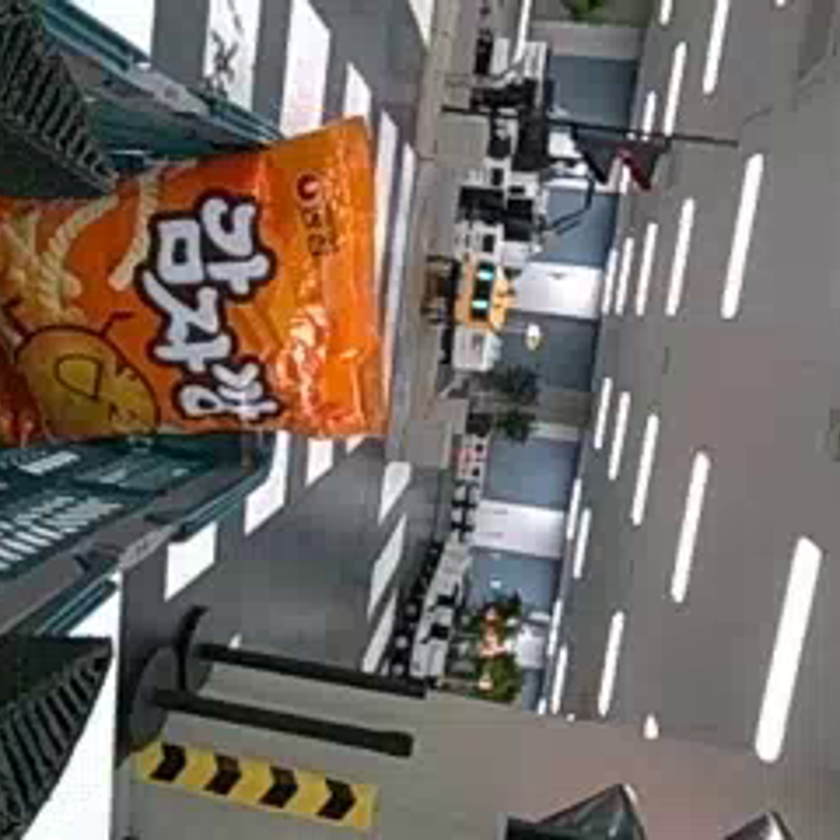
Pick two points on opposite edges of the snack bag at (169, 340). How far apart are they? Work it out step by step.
Real size ≈ 13.4 cm
Endpoints: (151, 174), (180, 432)
Apparent size = √((180 - 151)² + (432 - 174)²) = 260 px
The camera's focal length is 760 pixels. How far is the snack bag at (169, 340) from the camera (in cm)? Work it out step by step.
Distance = focal length × real size / apparent size = 760 × 13.4 / 260 = 39.2 cm
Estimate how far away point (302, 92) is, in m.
3.168
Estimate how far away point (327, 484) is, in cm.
467.6
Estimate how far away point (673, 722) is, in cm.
589.8
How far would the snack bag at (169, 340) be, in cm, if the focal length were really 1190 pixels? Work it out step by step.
Distance = focal length × real size / apparent size = 1190 × 13.4 / 260 = 61.3 cm
